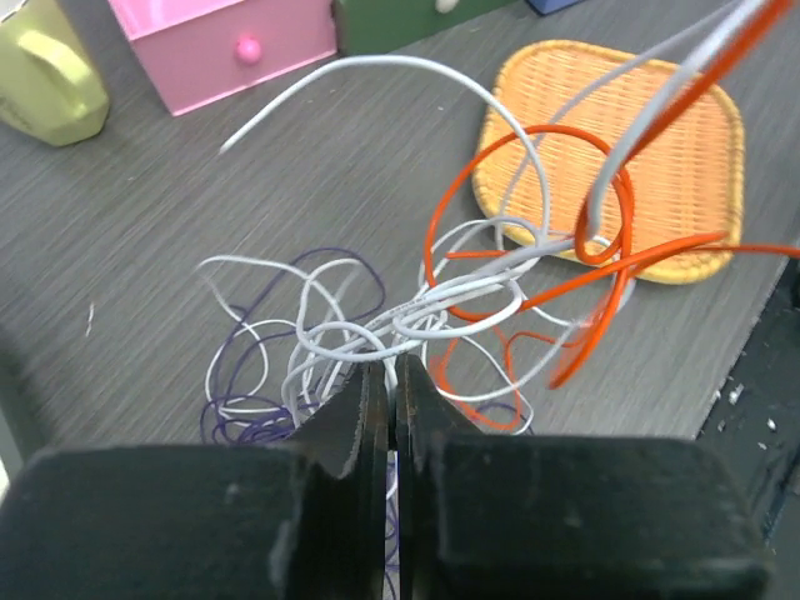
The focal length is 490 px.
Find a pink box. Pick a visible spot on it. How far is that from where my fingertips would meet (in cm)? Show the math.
Where the fingertips would meet: pixel (390, 363), depth: about 14.9 cm
Pink box: pixel (204, 50), depth: about 35.5 cm
Forward = object depth - fingertip depth = 35.5 - 14.9 = 20.6 cm
Right of the fingertips: about -14.1 cm
Down from the fingertips: about -20.3 cm
Distance = sqrt(forward^2 + right^2 + down^2) = sqrt(20.6^2 + (-14.1)^2 + (-20.3)^2) = 32.2 cm
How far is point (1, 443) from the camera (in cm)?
24.3
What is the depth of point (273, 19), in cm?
36.2
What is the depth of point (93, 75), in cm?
29.9
